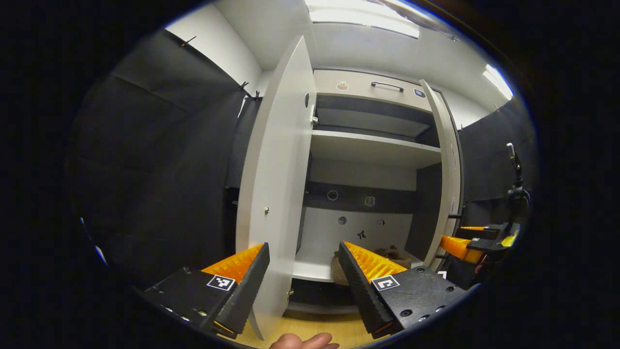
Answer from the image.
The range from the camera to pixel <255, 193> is 11.7 cm.
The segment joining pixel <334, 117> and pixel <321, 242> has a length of 57.6 cm.
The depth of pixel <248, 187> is 11.4 cm.
